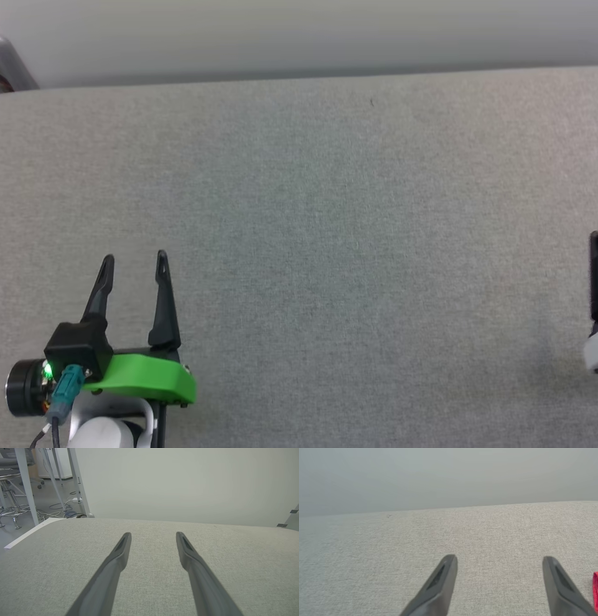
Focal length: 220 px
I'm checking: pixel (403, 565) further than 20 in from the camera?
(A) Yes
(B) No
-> (B) No
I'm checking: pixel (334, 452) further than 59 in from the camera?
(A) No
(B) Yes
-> (A) No
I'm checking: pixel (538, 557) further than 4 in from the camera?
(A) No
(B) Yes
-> (B) Yes
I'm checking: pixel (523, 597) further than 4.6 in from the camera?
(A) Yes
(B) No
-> (A) Yes
